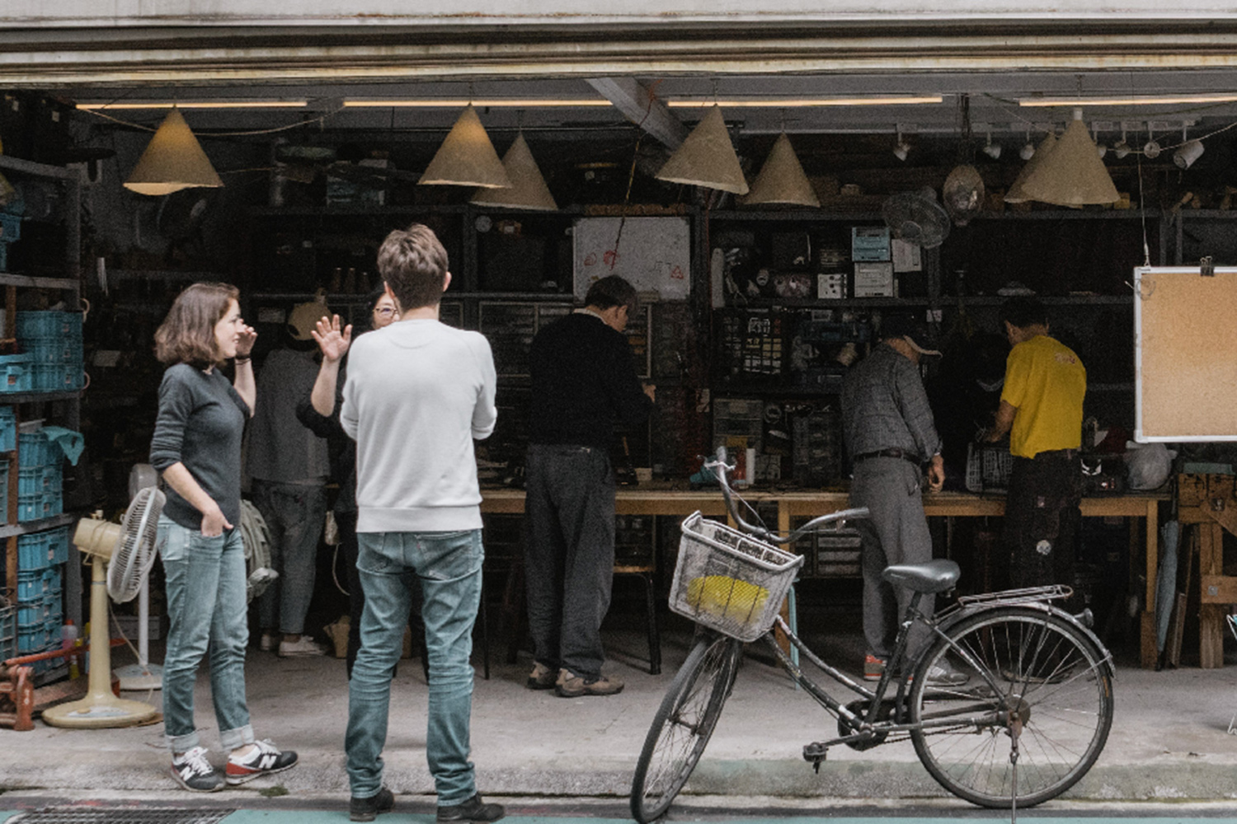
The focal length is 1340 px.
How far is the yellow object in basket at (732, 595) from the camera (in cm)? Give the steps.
Edges: (687, 585), (763, 608)
Real size: about 28.3 cm
Size in the image = sqrt((763 - 687)^2 + (608 - 585)^2) = 79 px
Distance from the camera = focal length * real size / size in the image = 1340 * 28.3 / 79 = 480.0 cm
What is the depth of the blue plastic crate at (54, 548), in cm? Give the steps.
Edges: (55, 527), (55, 565)
Real size: about 19.1 cm
Size in the image = 565 - 527 = 38 px
Distance from the camera = focal length * real size / size in the image = 1340 * 19.1 / 38 = 673.5 cm
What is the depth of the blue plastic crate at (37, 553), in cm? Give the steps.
Edges: (35, 533), (35, 570)
Real size: about 18.5 cm
Size in the image = 570 - 533 = 37 px
Distance from the camera = focal length * real size / size in the image = 1340 * 18.5 / 37 = 670.0 cm
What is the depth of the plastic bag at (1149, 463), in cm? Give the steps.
Edges: (1123, 455), (1176, 455)
Real size: about 30.2 cm
Size in the image = 1176 - 1123 = 53 px
Distance from the camera = focal length * real size / size in the image = 1340 * 30.2 / 53 = 763.5 cm
